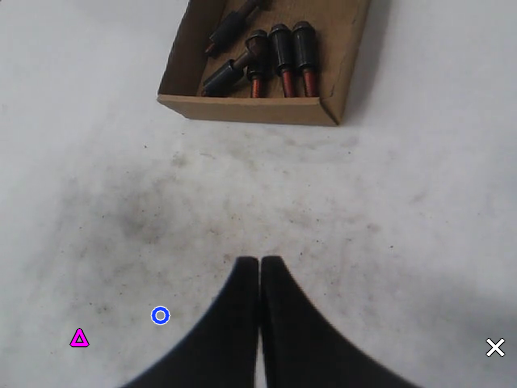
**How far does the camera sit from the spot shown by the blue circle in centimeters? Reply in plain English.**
Approximately 30.4 cm.

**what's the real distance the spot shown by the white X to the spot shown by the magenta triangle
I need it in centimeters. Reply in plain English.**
Best guess: 30.5 cm.

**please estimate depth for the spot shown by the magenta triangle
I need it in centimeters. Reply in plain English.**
Maybe 33.3 cm.

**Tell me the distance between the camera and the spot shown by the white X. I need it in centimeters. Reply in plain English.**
Depth: 20.2 cm.

